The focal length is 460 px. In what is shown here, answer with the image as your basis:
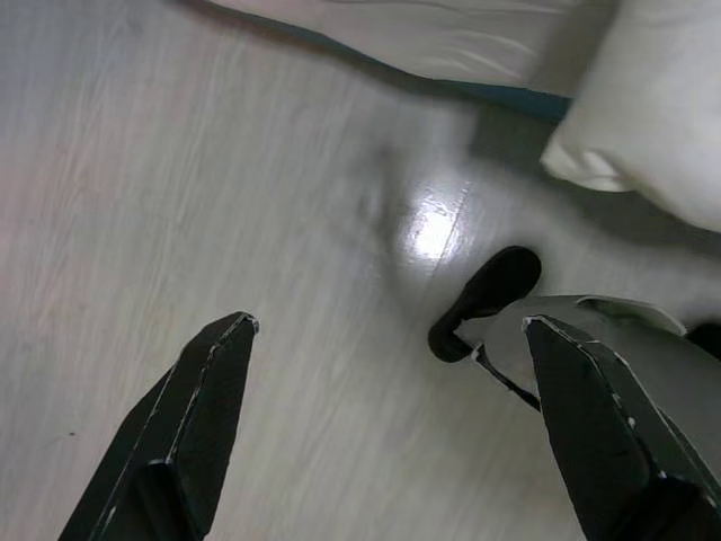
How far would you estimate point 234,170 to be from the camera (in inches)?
27.01

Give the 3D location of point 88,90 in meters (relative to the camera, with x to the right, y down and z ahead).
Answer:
(-0.418, -0.270, 0.695)

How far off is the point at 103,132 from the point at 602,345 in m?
0.785

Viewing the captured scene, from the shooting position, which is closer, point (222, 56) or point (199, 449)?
point (199, 449)

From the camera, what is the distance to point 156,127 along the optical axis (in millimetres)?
686

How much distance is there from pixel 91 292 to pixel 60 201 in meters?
0.151

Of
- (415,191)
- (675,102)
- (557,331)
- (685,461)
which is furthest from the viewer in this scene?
(415,191)

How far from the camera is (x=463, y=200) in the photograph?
629mm

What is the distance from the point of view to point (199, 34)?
674mm

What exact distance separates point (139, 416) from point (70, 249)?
0.782 metres

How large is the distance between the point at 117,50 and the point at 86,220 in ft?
0.864

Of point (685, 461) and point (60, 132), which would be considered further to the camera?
point (60, 132)

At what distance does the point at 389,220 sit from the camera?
642 mm

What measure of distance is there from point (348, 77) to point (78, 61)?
41.8cm

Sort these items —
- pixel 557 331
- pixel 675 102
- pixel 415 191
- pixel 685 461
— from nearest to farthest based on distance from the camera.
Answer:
pixel 685 461 → pixel 557 331 → pixel 675 102 → pixel 415 191

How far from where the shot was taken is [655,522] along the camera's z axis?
0.068 metres

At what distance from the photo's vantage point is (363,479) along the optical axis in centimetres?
68.7

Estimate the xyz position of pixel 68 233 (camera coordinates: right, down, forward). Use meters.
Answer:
(-0.467, -0.053, 0.722)

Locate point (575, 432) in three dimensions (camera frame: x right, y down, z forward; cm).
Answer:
(4.1, 3.2, 8.7)

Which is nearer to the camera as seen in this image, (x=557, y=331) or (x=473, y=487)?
(x=557, y=331)

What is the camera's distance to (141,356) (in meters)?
0.736

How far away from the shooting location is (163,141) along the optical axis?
0.686m

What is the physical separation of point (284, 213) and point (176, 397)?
61.6cm
